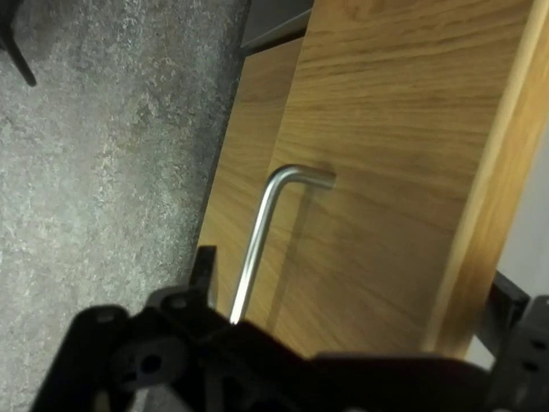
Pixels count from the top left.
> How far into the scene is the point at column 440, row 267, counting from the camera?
Roughly 0.134 meters from the viewpoint.
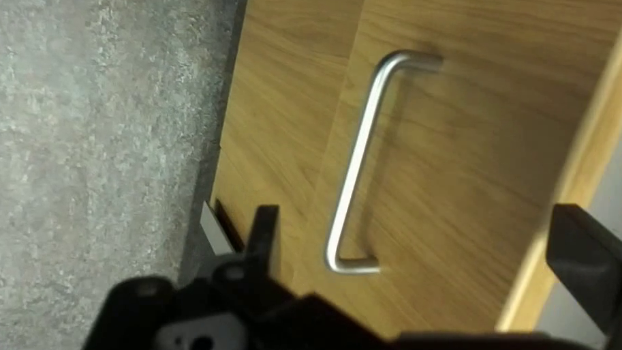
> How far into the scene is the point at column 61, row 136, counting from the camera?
Roughly 0.857 meters from the viewpoint.
